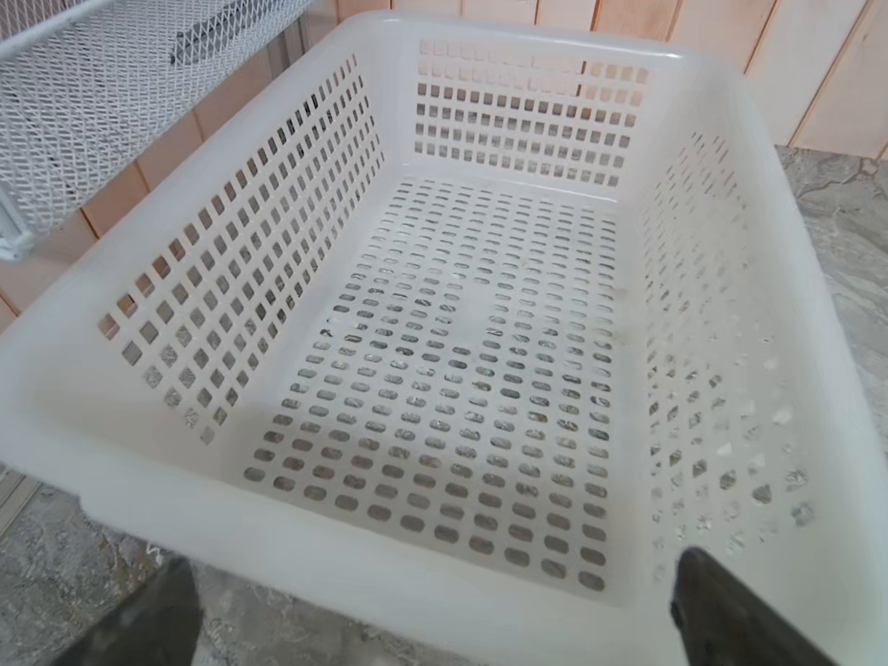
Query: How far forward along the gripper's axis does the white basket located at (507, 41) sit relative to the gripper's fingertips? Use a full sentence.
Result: The remaining forward travel before the fingers are even with the white basket located at (507, 41) is 0.321 metres.
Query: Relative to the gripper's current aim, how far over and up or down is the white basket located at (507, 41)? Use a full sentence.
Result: To line the gripper up with the white basket located at (507, 41), it should move 0.056 metres right and 0.090 metres up.
